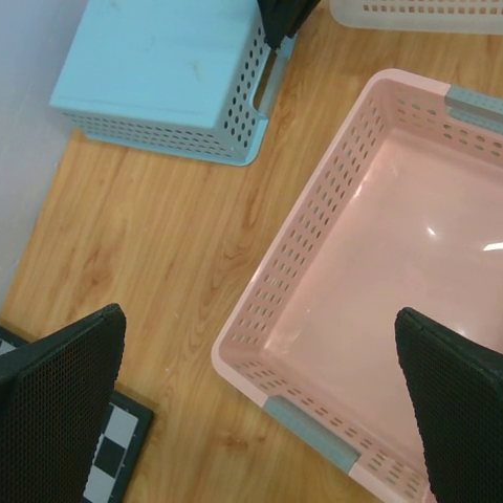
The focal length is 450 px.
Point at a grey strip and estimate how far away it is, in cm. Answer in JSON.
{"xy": [312, 432], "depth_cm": 34.0}
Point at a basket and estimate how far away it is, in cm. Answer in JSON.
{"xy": [457, 212], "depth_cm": 41.7}
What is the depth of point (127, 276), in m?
0.586
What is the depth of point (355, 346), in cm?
42.9
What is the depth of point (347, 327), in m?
0.436
